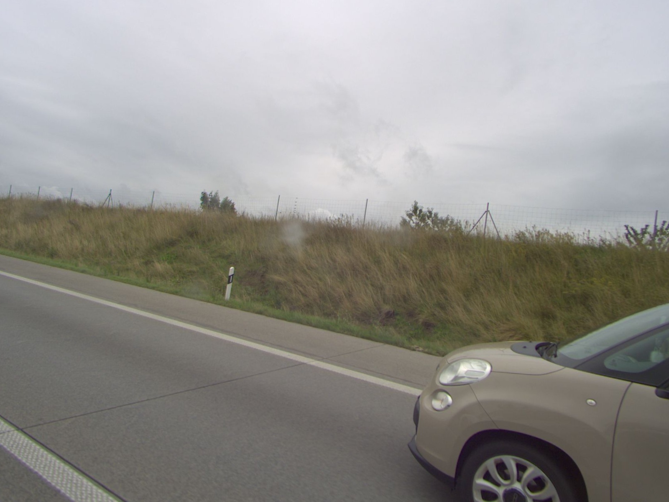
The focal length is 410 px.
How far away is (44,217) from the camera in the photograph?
28.4 meters

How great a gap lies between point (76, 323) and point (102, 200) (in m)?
25.1

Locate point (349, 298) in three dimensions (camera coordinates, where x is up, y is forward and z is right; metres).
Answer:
(-1.53, 13.67, 0.50)

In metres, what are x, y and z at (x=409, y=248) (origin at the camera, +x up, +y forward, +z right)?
(0.08, 15.76, 2.88)

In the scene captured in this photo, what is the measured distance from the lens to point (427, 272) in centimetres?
1405

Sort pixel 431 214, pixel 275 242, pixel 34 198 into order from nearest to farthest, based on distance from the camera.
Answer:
1. pixel 275 242
2. pixel 431 214
3. pixel 34 198

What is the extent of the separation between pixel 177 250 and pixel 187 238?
1029mm

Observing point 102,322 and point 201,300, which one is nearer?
point 102,322

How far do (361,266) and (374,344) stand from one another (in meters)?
6.89

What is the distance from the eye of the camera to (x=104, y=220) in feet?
84.8

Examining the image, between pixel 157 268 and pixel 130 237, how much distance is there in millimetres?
5231

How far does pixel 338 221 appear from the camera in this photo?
18699mm

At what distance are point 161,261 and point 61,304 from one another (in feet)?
39.3

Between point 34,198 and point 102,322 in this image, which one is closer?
point 102,322

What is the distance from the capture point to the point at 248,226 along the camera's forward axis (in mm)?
20580

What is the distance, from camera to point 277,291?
50.1 ft

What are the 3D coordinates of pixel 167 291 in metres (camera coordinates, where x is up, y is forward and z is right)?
(-1.20, 12.55, -5.10)

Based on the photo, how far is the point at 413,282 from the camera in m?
13.7

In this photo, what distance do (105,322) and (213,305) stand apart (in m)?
4.14

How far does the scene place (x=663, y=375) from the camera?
9.81 feet

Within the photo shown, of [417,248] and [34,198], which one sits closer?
[417,248]

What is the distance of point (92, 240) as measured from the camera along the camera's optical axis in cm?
2341

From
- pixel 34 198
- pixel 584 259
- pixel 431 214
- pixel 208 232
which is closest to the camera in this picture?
pixel 584 259
